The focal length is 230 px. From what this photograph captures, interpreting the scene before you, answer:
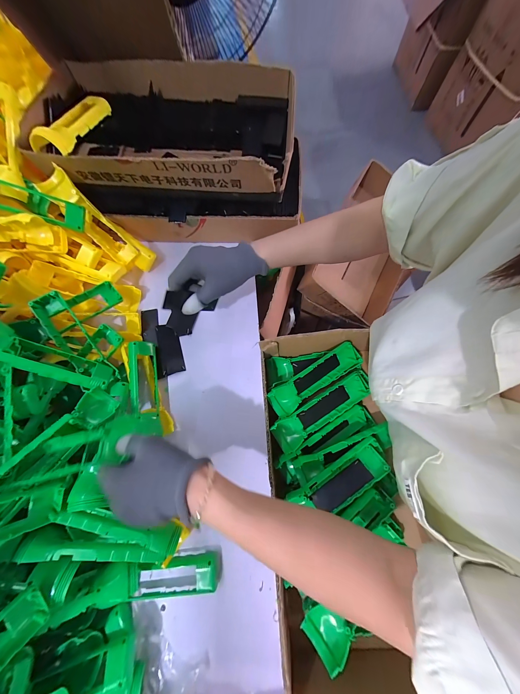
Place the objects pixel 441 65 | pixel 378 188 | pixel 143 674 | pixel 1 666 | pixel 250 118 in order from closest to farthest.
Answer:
1. pixel 1 666
2. pixel 143 674
3. pixel 250 118
4. pixel 378 188
5. pixel 441 65

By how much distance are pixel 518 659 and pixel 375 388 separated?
193 mm

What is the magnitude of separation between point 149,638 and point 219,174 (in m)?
0.644

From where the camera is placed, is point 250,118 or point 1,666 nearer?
point 1,666

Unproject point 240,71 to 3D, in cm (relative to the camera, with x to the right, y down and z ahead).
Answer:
(-3.1, -43.7, 36.6)

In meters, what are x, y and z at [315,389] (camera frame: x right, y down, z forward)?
(0.092, 0.070, 0.382)

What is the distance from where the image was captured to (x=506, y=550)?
152mm

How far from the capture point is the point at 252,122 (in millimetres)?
396

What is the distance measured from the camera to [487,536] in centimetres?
16.4

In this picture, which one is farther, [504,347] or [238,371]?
[238,371]

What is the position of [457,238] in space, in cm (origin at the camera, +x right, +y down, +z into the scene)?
(19.5, -10.7, 22.8)

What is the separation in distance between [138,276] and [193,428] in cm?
30.9

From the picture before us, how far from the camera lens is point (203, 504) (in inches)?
8.66

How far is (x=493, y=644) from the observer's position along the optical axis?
0.133m

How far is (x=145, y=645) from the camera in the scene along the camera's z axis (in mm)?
299

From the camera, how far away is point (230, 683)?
0.291 meters

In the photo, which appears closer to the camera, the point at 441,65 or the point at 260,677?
the point at 260,677

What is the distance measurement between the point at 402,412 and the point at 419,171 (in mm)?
277

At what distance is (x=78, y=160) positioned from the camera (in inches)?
13.43

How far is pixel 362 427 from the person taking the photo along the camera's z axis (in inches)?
14.88

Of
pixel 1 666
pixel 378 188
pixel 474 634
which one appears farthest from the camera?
pixel 378 188

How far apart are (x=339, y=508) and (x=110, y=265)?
52.5 cm

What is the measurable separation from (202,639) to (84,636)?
14.4 cm
